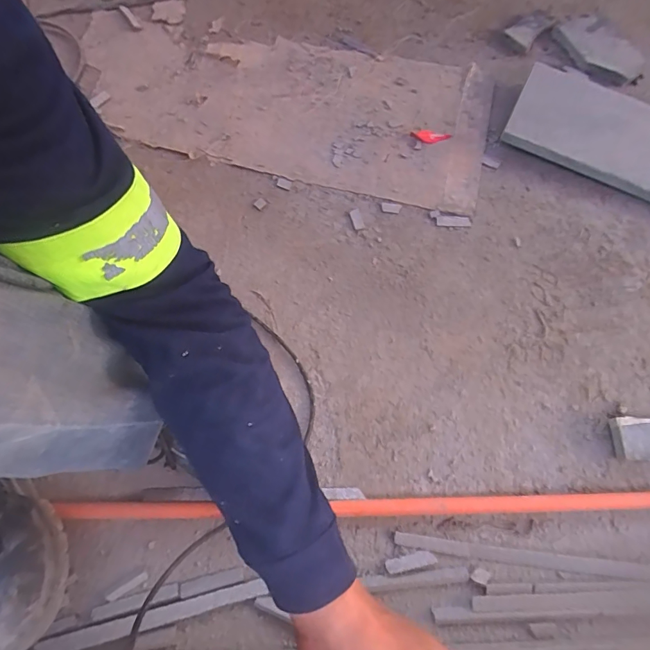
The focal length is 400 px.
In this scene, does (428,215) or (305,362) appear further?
(428,215)

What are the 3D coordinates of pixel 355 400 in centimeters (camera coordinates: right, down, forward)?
(4.4, 10.9, 58.9)

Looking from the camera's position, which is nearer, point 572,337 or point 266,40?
point 572,337

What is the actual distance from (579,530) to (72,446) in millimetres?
599

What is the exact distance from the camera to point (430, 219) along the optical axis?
698 mm

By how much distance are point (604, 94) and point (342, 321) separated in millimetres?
658

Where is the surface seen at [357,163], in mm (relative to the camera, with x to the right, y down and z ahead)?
(60, -294, 737)

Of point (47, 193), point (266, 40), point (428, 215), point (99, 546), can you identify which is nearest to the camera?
point (47, 193)

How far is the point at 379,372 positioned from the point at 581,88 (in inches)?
25.92

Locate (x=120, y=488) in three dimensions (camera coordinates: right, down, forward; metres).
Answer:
(-0.277, 0.223, 0.554)

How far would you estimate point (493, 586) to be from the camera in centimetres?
50.5

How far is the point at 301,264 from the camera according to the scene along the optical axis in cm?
66.9

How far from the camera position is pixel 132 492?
552 mm

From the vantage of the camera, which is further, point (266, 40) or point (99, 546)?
point (266, 40)

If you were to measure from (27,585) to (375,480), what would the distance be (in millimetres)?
406

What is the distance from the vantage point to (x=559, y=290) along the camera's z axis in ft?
2.135

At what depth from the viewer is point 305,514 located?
28.4 centimetres

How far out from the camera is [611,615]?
0.495m

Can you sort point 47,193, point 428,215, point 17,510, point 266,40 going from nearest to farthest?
point 47,193 < point 17,510 < point 428,215 < point 266,40

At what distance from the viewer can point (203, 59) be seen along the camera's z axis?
831mm

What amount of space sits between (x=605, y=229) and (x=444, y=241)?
0.278m

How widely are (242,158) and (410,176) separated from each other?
30.6 centimetres

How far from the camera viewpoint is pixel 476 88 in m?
0.809
